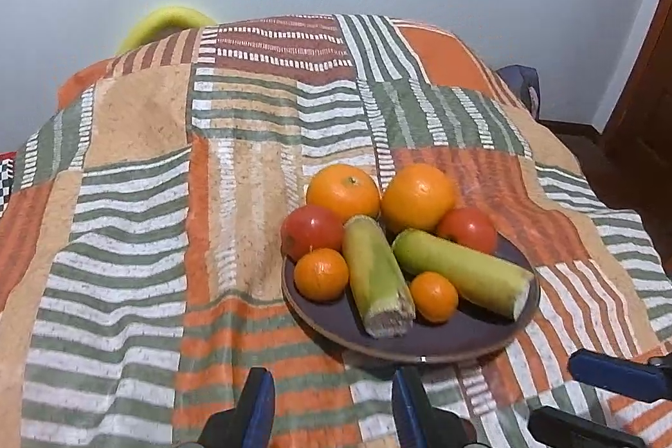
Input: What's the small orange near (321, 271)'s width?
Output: 37 millimetres
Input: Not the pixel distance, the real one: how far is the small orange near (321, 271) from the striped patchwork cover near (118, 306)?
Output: 161 millimetres
